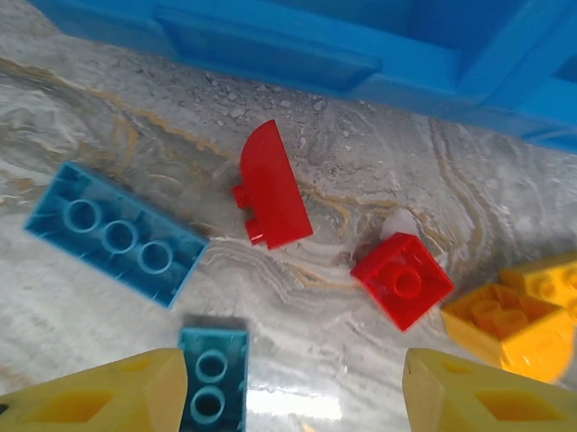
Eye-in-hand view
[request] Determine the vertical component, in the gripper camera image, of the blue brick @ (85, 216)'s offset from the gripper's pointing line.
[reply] 0.4 inches up
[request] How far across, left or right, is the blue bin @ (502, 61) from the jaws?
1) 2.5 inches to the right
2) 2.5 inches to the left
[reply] 1
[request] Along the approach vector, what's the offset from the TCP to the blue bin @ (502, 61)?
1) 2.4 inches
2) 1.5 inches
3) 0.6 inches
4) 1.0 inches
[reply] 1
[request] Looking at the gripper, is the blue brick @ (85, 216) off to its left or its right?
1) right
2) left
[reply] 2
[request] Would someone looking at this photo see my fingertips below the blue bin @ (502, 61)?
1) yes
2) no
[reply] 1
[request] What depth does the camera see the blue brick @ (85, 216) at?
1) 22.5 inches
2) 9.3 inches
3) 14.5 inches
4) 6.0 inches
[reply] 4
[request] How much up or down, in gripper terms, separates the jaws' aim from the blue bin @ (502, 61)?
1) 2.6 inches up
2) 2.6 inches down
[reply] 1
